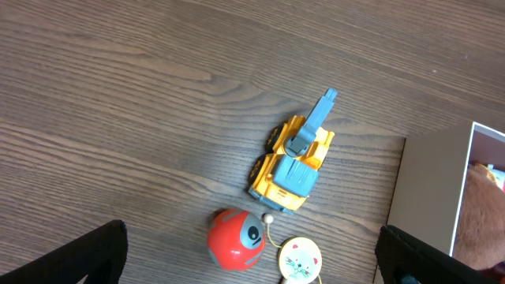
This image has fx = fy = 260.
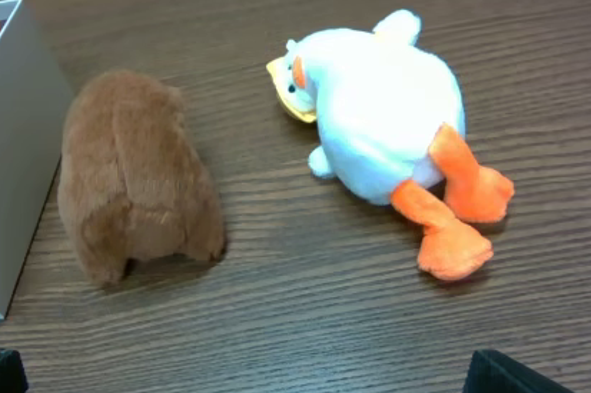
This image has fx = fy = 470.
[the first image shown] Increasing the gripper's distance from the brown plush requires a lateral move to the left.
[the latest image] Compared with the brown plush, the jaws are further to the right in the image.
